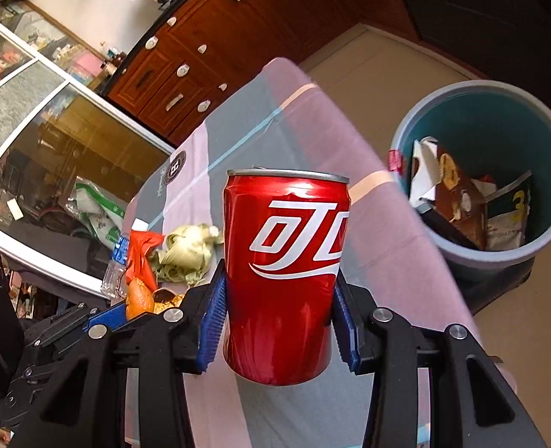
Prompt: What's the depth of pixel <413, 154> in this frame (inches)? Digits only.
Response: 11.7

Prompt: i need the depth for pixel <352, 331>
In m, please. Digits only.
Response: 0.075

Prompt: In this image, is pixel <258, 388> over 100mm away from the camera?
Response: yes

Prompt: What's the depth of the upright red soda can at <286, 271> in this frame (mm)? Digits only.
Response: 90

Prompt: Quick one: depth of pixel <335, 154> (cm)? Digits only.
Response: 26.5

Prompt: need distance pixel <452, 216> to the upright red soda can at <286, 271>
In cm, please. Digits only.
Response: 28.6

